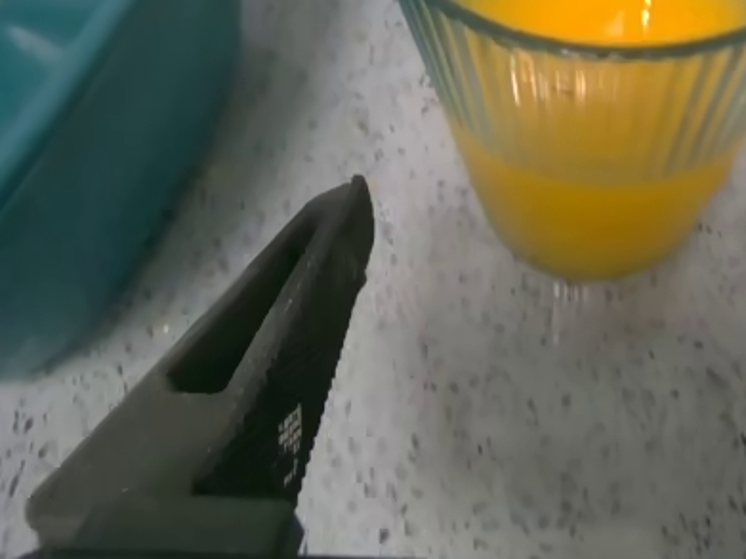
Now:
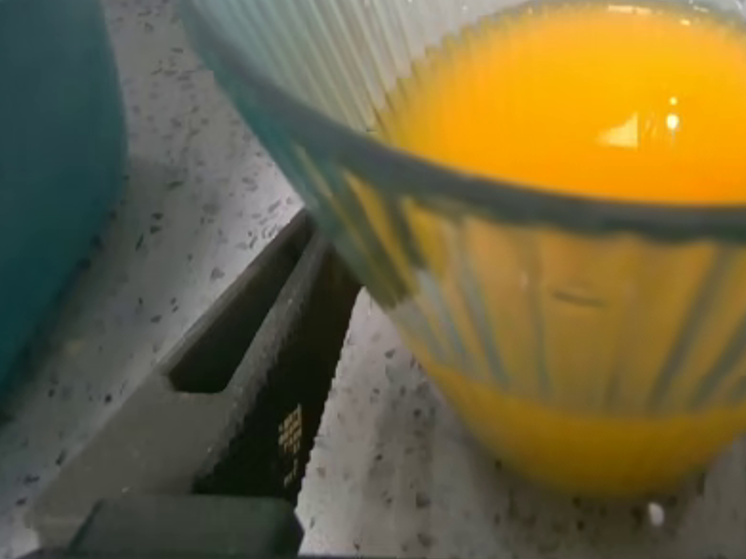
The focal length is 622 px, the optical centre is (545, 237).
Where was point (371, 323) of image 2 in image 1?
[427, 163]
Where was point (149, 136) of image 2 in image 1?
[250, 18]
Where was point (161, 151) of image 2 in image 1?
[262, 31]
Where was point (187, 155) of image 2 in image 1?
[281, 34]
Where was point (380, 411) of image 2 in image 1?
[434, 221]
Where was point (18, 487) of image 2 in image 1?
[191, 259]
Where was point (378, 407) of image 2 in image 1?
[432, 218]
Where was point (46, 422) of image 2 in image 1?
[203, 220]
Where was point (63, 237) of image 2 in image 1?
[209, 89]
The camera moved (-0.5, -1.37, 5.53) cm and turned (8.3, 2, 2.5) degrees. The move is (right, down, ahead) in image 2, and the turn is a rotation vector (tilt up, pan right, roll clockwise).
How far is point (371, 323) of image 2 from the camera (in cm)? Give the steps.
Same point in image 1: (427, 163)
Lens distortion: small
With the camera's turn undone = (427, 163) rotated by (-8.3, -2, -2.5) degrees = (404, 259)
Disparity in y = 259 - 323 = -64 px
Pixels from centre = 259 - 237 = 22 px
Depth = (focal length * move down - pixels from centre * move ahead) / disparity = (622 * (-1.37) - 22 * 5.53) / (-64) = (-852.14 - 121.66) / (-64) = -973.8 / (-64) = 15.2 cm
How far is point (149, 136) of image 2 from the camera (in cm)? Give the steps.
Same point in image 1: (250, 18)
Lens distortion: small
With the camera's turn undone = (250, 18) rotated by (-8.3, -2, -2.5) degrees = (228, 125)
Disparity in x = 228 - 149 = 79 px
Pixels from centre = 228 - 545 = -317 px
Depth = (focal length * move right - pixels from centre * move ahead) / disparity = (622 * (-0.5) - (-317) * 5.53) / 79 = (-311 - (-1753.01)) / 79 = 1442.01 / 79 = 18.3 cm
